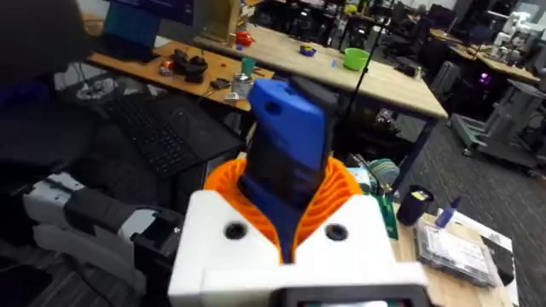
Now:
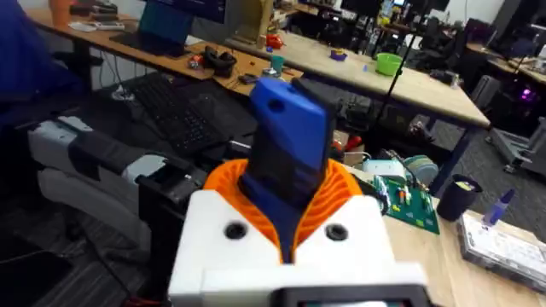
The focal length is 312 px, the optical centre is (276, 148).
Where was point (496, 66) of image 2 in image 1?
[457, 52]
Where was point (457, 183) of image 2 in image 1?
[413, 194]
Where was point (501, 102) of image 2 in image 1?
[460, 88]
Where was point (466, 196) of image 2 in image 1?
[421, 204]
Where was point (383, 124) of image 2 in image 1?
[352, 117]
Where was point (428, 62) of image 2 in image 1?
[395, 48]
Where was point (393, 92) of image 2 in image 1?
[360, 88]
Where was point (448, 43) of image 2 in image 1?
[412, 28]
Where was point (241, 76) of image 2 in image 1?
[213, 81]
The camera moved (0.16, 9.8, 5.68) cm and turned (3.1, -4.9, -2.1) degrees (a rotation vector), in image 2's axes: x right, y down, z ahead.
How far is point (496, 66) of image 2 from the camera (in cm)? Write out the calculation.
In image 1: (457, 52)
Lens distortion: small
Corrected for the turn = (457, 52) rotated by (-3.1, 4.9, 2.1) degrees = (495, 73)
Parallax in y = 73 − 66 = 7 px, too small to triangulate
Estimated depth ≈ 485.9 cm
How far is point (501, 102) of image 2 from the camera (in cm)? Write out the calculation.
In image 1: (460, 88)
Lens distortion: small
Corrected for the turn = (460, 88) rotated by (-3.1, 4.9, 2.1) degrees = (498, 110)
Parallax in y = 110 − 102 = 8 px, too small to triangulate
Estimated depth ≈ 428.8 cm
